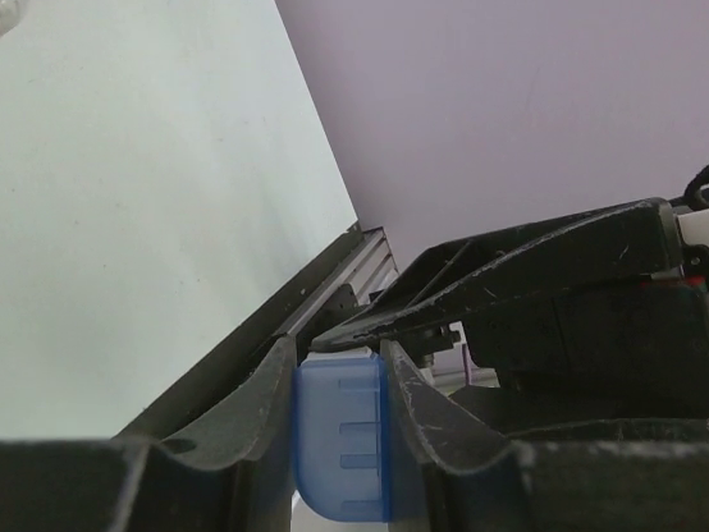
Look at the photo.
[request] Between pixel x=401, y=146 and pixel x=622, y=312, which is nearer the lens? Tell me briefly.
[reply] Pixel x=622, y=312 is closer.
[request] How far is pixel x=653, y=82 from where the picture was taken? Tell me briefly.
[reply] 66.0 centimeters or so.
[request] How far are pixel x=401, y=146 and pixel x=507, y=133 from each other? Tell me briefly.
[reply] ~15.8 centimeters
